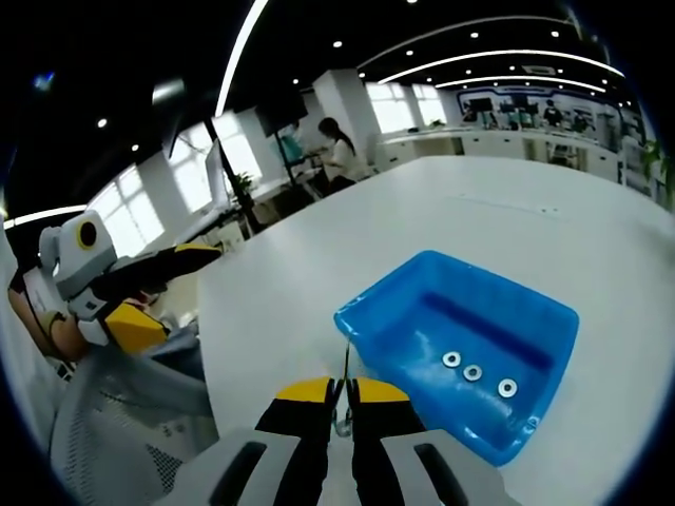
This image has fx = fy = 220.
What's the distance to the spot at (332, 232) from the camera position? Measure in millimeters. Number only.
478
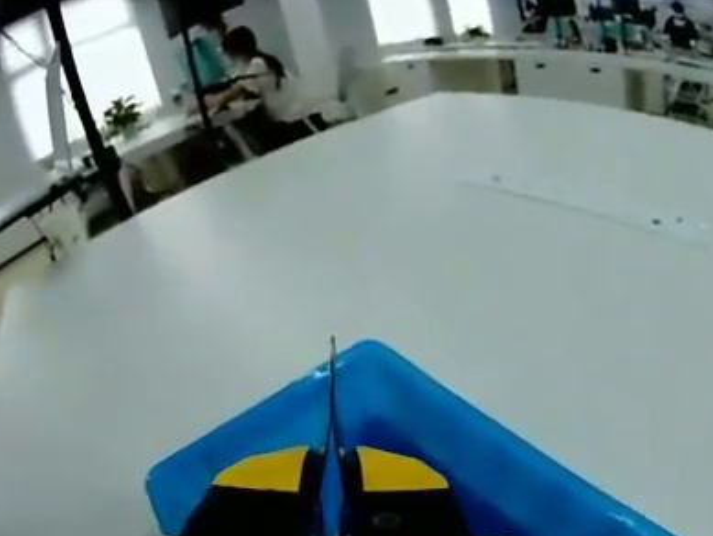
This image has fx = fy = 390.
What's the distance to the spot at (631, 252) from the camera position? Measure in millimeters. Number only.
272
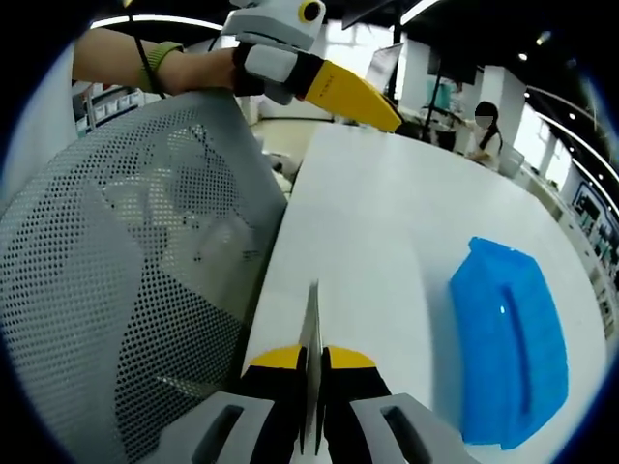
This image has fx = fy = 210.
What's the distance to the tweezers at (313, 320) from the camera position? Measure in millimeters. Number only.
137
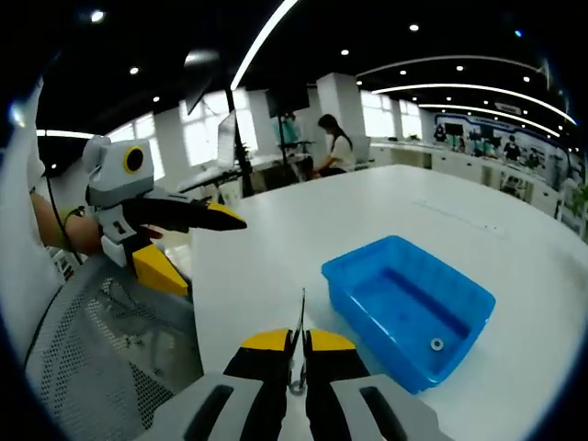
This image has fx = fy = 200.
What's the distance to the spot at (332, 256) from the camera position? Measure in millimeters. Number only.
310
